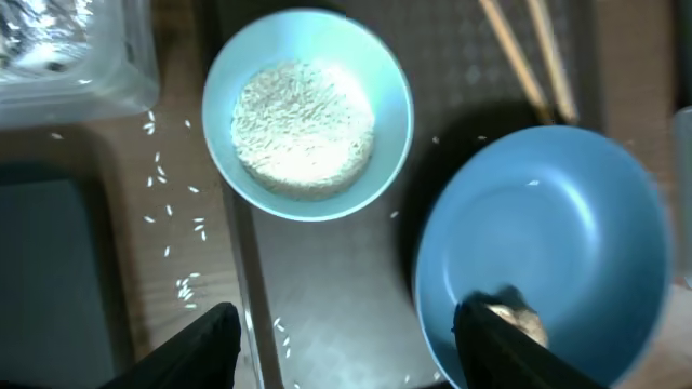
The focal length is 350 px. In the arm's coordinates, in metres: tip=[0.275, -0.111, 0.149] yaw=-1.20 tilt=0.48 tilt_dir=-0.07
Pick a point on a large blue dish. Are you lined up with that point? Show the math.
Large blue dish: pixel (548, 226)
Going straight down, the gripper lands at: (299, 236)
Error right in the picture ≈ 0.203 m
Error up in the picture ≈ 0.005 m
Picture right, in the arm's axes = (cos(yaw), sin(yaw)) = (cos(-1.20), sin(-1.20)) = (0.362, -0.932)
Picture up, in the arm's axes = (-sin(yaw), cos(yaw)) = (0.932, 0.362)
Move = error right × picture right + error up × picture up = 0.203 × (0.362, -0.932) + 0.005 × (0.932, 0.362) = (0.078, -0.187) m
Goal = tip + move = (0.275, -0.111) + (0.078, -0.187) = (0.353, -0.298) m
Length of the move = √(0.078² + (-0.187)²) = 0.203 m
Lined up (within 0.02 m)? 0.203 ≥ 0.02, so no
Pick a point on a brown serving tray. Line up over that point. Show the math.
Brown serving tray: pixel (325, 270)
Going straight down, the gripper lands at: (299, 236)
Error right in the picture ≈ 0.019 m
Error up in the picture ≈ -0.025 m
Picture right, in the arm's axes = (cos(yaw), sin(yaw)) = (cos(-1.20), sin(-1.20)) = (0.362, -0.932)
Picture up, in the arm's axes = (-sin(yaw), cos(yaw)) = (0.932, 0.362)
Move = error right × picture right + error up × picture up = 0.019 × (0.362, -0.932) + (-0.025) × (0.932, 0.362) = (-0.016, -0.027) m
Goal = tip + move = (0.275, -0.111) + (-0.016, -0.027) = (0.259, -0.138) m
Length of the move = √((-0.016)² + (-0.027)²) = 0.031 m
Lined up before the move (within 0.02 m)? 0.031 ≥ 0.02, so no
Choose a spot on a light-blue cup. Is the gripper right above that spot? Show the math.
Light-blue cup: pixel (296, 34)
Going straight down, the gripper lands at: (299, 236)
Error right in the picture ≈ -0.005 m
Error up in the picture ≈ 0.130 m
Picture right, in the arm's axes = (cos(yaw), sin(yaw)) = (cos(-1.20), sin(-1.20)) = (0.362, -0.932)
Picture up, in the arm's axes = (-sin(yaw), cos(yaw)) = (0.932, 0.362)
Move = error right × picture right + error up × picture up = -0.005 × (0.362, -0.932) + 0.130 × (0.932, 0.362) = (0.119, 0.052) m
Goal = tip + move = (0.275, -0.111) + (0.119, 0.052) = (0.394, -0.059) m
Length of the move = √(0.119² + 0.052²) = 0.130 m
Lined up (within 0.02 m)? 0.130 ≥ 0.02, so no
